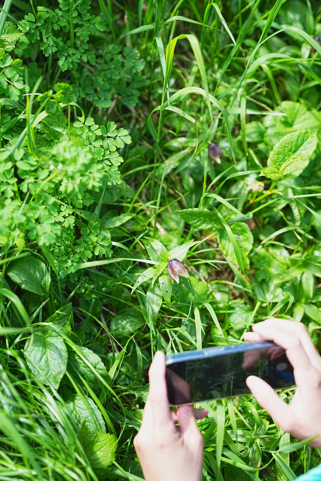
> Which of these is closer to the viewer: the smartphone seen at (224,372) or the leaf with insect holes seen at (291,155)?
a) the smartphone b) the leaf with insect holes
a
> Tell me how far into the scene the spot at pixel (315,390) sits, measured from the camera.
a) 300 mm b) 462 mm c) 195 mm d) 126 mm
b
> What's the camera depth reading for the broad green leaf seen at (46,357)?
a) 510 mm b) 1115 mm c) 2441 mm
a
